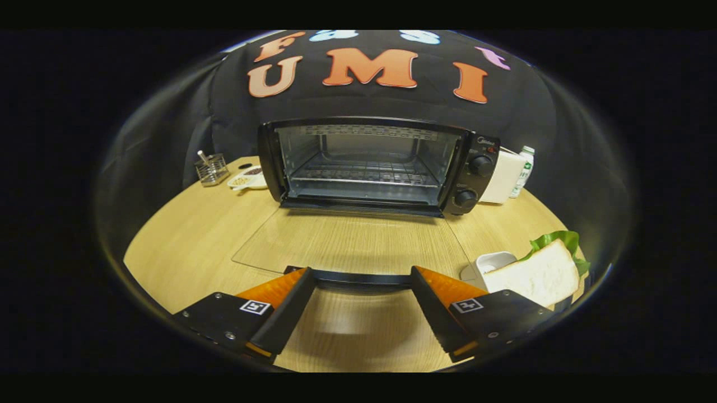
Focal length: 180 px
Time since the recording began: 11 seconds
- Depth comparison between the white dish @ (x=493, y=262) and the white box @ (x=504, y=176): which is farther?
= white box
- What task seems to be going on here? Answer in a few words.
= preparing food with an oven
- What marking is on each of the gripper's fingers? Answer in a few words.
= a black and white square tag
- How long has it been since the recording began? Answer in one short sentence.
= It has been 11 seconds since the recording began.
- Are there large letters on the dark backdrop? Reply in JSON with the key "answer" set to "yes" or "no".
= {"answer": "yes"}
